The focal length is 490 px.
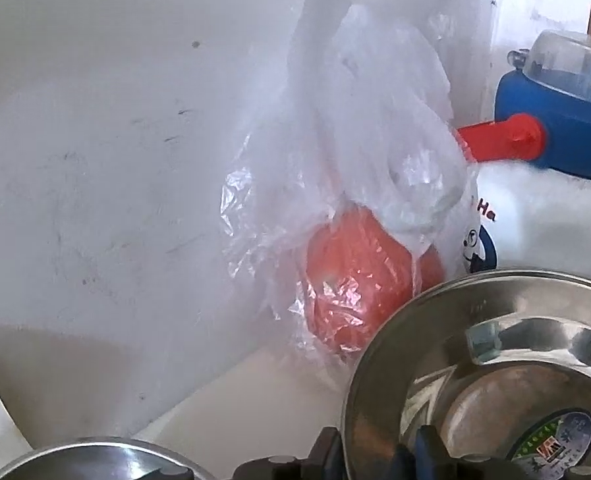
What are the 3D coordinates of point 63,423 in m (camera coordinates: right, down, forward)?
(-0.105, 0.074, 0.188)

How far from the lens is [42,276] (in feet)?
0.546

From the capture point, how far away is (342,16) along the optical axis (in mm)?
209

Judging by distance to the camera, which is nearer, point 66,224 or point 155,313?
point 66,224

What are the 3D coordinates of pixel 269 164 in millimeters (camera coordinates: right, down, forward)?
(-11, -32, 211)

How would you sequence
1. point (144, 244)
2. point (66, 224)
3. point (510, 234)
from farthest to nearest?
1. point (510, 234)
2. point (144, 244)
3. point (66, 224)

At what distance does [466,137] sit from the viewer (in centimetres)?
22.1

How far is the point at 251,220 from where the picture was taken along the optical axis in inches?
8.44

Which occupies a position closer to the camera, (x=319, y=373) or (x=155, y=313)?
(x=155, y=313)

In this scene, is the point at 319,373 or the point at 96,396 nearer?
the point at 96,396

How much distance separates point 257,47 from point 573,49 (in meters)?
0.143

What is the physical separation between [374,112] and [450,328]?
101 millimetres

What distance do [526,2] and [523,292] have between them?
215 millimetres

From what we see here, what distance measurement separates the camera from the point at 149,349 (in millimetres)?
211

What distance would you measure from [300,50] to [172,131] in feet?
0.216

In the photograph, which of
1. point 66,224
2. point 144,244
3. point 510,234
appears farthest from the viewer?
point 510,234

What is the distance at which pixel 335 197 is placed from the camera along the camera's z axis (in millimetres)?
218

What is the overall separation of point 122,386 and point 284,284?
8.8cm

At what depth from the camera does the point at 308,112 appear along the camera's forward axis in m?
0.211

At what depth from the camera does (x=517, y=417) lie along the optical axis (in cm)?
16.6

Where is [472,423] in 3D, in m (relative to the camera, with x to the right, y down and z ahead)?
(0.065, 0.067, 0.165)

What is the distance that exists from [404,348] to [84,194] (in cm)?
13.1

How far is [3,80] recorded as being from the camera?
13.2 cm
